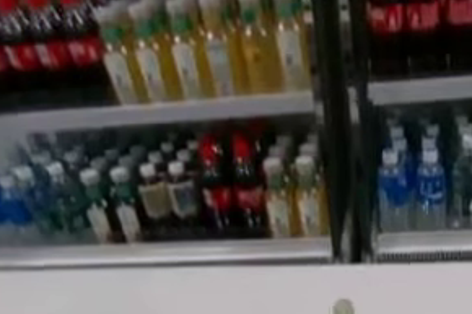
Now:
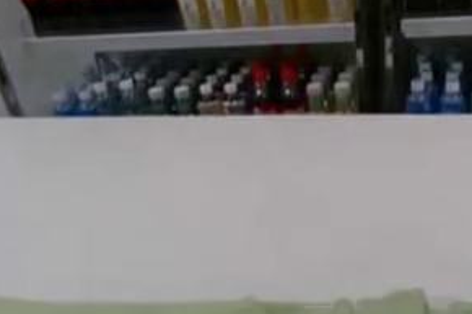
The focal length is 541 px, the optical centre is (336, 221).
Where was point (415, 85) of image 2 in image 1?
[388, 156]
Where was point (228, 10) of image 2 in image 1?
[168, 82]
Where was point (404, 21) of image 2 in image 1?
[371, 86]
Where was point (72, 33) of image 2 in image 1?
out of view
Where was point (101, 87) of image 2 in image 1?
[26, 172]
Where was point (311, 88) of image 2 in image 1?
[269, 165]
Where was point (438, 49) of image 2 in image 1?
[410, 112]
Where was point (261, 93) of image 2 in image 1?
[211, 173]
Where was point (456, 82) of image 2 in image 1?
[434, 150]
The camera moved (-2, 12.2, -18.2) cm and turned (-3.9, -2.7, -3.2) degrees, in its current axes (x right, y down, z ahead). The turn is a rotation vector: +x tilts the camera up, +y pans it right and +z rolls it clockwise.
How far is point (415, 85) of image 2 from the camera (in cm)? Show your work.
In image 1: (388, 156)
Lens distortion: small
With the camera's turn undone = (388, 156) rotated by (3.9, 2.7, 3.2) degrees = (419, 122)
Parallax in y = 122 - 85 = 37 px
Pixels from centre = 122 - 221 = -99 px
Depth = (focal length * move down - pixels from centre * move ahead) / parallax = (541 * 12.2 - (-99) * (-18.2)) / 37 = (6600.2 - 1801.8) / 37 = 4798.4 / 37 = 129.7 cm
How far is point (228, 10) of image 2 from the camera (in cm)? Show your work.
In image 1: (168, 82)
Lens distortion: small
With the camera's turn undone = (168, 82) rotated by (3.9, 2.7, 3.2) degrees = (201, 36)
Parallax in x = 201 - 228 = -27 px
Pixels from centre = 201 - 336 = -135 px
Depth = (focal length * move right - pixels from centre * move ahead) / parallax = (541 * (-2) - (-135) * (-18.2)) / (-27) = (-1082 - 2457) / (-27) = -3539 / (-27) = 131.1 cm
